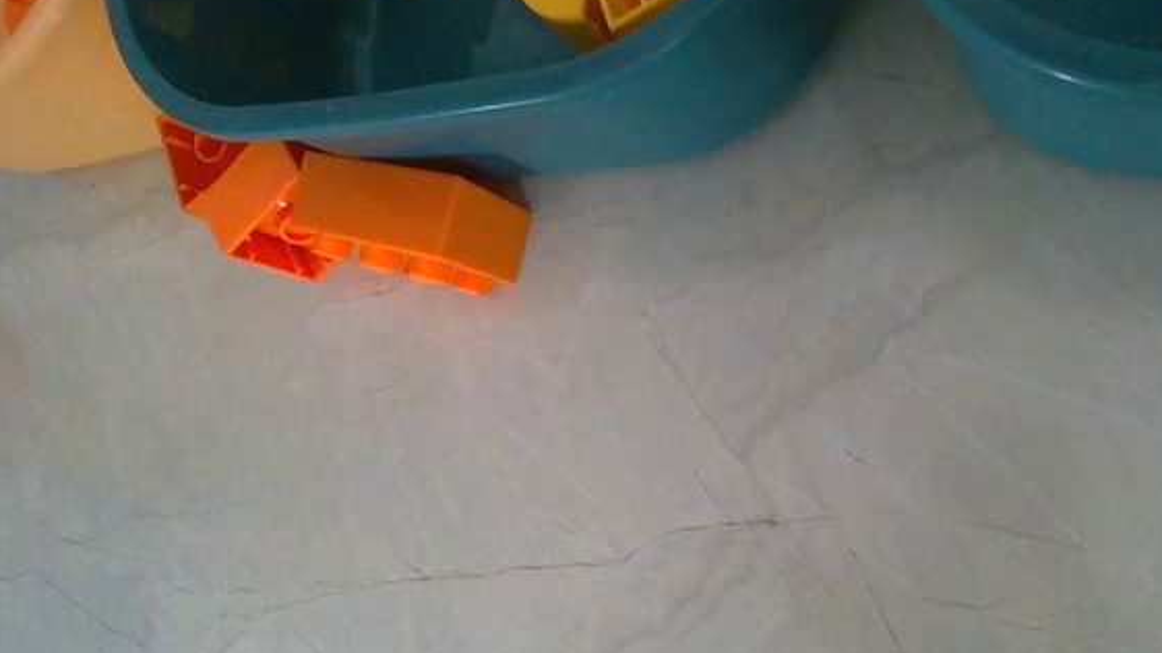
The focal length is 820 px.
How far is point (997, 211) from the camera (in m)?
0.166
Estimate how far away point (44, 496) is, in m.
0.280
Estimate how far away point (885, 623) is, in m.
0.171
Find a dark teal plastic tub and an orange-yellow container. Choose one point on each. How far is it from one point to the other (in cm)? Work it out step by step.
Dark teal plastic tub: pixel (255, 38), depth ≈ 20.2 cm
Orange-yellow container: pixel (71, 110), depth ≈ 21.5 cm
Gap across the image ≈ 5.7 cm
Depth gap = 21.5 - 20.2 = 1.3 cm
Straight-line distance = sqrt(gap across the image^2 + depth gap^2) = sqrt(5.7^2 + 1.3^2) = 5.8 cm
